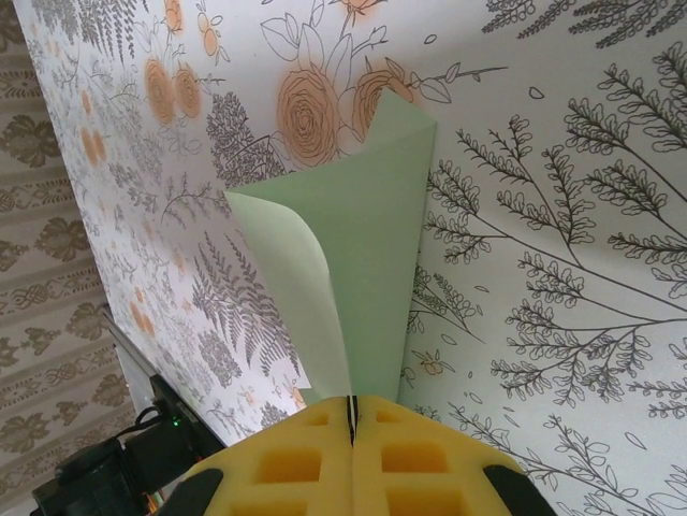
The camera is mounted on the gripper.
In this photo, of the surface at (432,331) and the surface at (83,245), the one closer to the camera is the surface at (432,331).
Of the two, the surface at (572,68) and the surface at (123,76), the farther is the surface at (123,76).
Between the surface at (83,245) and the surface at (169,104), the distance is 0.483 m.
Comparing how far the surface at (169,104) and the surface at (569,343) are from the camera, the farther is the surface at (169,104).
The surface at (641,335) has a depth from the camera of 0.106 m.
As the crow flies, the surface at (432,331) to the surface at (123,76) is 0.287 m.
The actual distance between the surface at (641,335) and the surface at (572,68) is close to 0.069 m.
